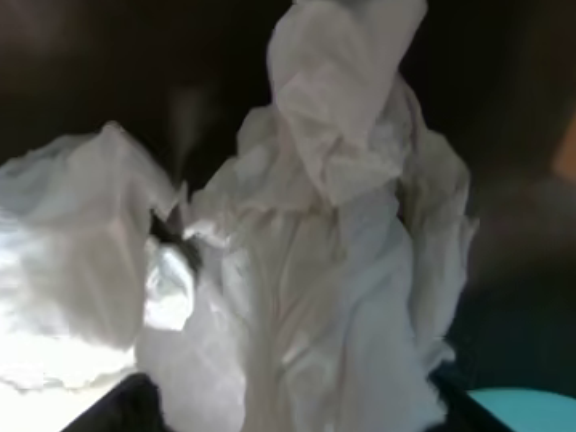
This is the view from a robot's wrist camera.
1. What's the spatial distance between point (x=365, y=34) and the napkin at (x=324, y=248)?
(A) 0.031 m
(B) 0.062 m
A
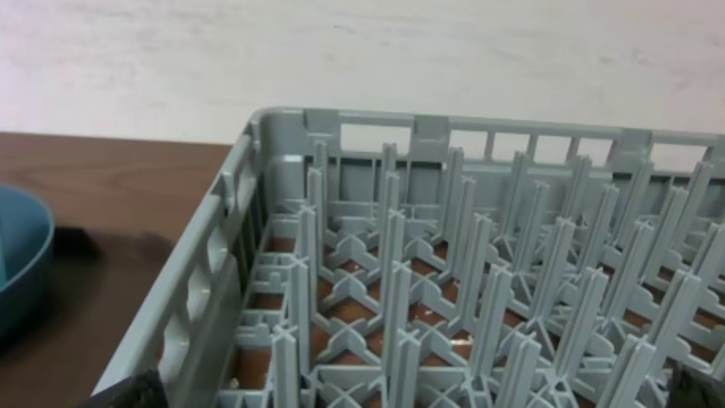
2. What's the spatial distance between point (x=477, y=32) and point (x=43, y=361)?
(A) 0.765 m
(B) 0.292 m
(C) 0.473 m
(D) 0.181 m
C
